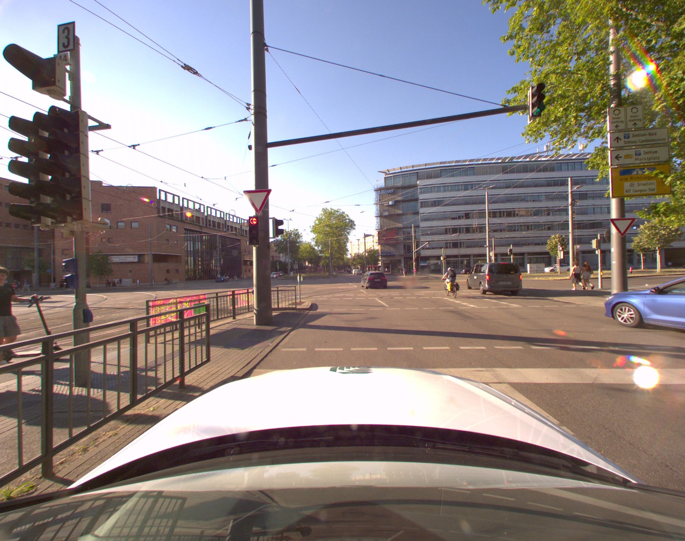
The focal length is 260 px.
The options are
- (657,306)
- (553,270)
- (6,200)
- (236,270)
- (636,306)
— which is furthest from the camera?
(236,270)

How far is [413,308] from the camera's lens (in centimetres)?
1001

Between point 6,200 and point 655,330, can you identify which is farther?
point 6,200

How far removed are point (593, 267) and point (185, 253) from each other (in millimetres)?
71126

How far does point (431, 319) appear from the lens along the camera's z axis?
307 inches

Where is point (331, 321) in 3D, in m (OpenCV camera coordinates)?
(-0.49, 1.60, 7.93)

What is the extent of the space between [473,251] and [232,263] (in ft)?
211

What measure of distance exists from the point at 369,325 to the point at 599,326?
6.03 meters

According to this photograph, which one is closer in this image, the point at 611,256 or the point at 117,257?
the point at 117,257

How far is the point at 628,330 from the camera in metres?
6.21

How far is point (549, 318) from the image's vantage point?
7.92 meters

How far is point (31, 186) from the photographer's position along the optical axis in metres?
3.24

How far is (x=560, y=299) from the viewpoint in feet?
40.7

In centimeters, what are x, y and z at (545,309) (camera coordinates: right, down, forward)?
(713, 146, 925)

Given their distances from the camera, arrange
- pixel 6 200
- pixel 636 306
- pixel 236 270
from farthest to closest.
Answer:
pixel 236 270, pixel 6 200, pixel 636 306

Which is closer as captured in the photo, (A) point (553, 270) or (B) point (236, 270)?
(A) point (553, 270)

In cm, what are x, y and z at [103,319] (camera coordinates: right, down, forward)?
(-942, 192, 990)

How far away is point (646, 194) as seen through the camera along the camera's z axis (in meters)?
9.95

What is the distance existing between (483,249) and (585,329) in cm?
5751

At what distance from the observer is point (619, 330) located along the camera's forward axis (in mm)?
6189

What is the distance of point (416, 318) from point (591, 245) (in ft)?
54.4

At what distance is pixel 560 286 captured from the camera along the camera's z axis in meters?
18.6

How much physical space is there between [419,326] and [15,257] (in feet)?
269
